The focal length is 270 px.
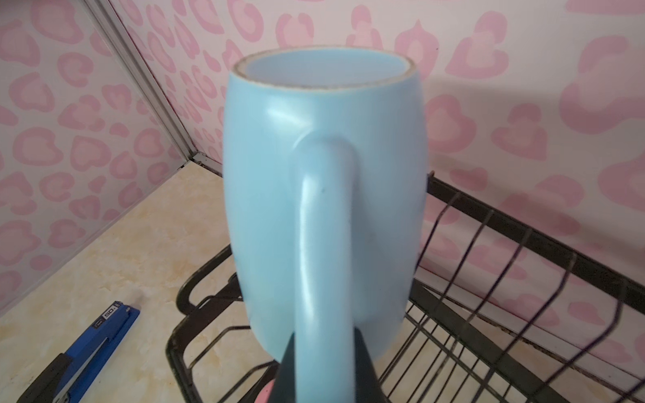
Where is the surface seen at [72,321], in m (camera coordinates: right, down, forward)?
(-0.427, 0.190, 0.471)

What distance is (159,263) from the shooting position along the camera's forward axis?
1.691 ft

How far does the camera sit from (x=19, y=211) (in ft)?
1.743

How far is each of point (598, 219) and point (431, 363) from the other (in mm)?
231

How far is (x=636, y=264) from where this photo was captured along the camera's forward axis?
0.242 m

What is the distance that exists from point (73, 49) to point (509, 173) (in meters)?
0.734

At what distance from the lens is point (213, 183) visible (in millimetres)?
627

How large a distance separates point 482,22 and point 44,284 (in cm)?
77.9

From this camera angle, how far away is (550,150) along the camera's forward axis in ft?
0.736

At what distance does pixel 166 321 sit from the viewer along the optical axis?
1.456 feet

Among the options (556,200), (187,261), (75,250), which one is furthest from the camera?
(75,250)

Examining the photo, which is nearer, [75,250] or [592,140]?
[592,140]

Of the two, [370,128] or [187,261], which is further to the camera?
[187,261]

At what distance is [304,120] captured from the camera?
0.063 m

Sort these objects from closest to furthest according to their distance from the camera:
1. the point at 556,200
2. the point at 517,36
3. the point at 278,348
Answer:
the point at 278,348 → the point at 517,36 → the point at 556,200

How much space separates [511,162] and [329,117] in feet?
0.840

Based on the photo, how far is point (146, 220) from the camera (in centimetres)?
58.8

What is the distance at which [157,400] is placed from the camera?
378 mm

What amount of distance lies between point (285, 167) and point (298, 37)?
0.289 metres

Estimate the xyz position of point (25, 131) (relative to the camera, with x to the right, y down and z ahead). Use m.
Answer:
(-0.544, -0.121, 0.496)

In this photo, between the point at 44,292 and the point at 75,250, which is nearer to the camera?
the point at 44,292

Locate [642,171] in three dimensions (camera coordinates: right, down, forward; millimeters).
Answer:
(235, -21, 198)

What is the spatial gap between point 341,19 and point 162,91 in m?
0.535
